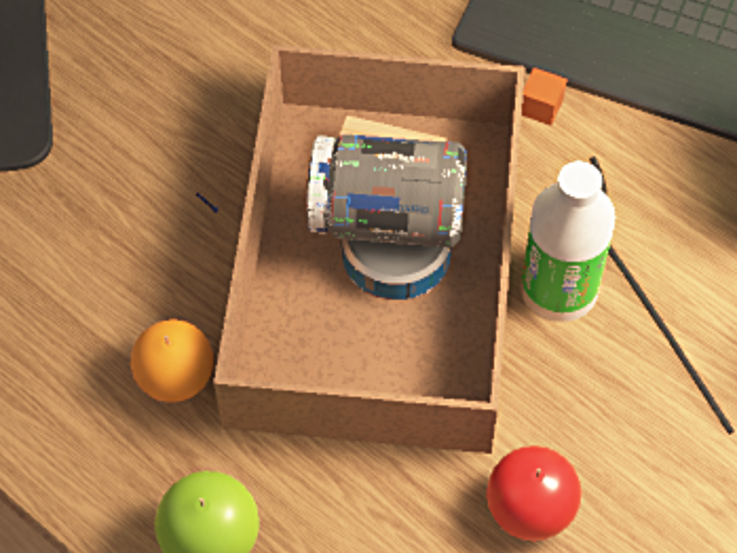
Query: From this vantage point, how far off is the jar at x=387, y=188?
Result: roughly 1.21m
Query: From where the camera stands, is the surface at x=702, y=24 or the bottle at x=567, y=245 closer?
Result: the bottle at x=567, y=245
Query: What's the camera's distance to the surface at x=347, y=528?
Result: roughly 1.20m
Query: Can you tell how far the surface at x=53, y=395 is from the camera?
Result: roughly 1.25m
Query: How far is the surface at x=336, y=296 from me, looking through this camera?
Result: roughly 1.29m
Query: What distance is the surface at x=319, y=370 from the camera at?
Result: roughly 1.26m
Query: Less than 0.7m between the lens and the surface at x=332, y=304? Yes or no?
Result: no
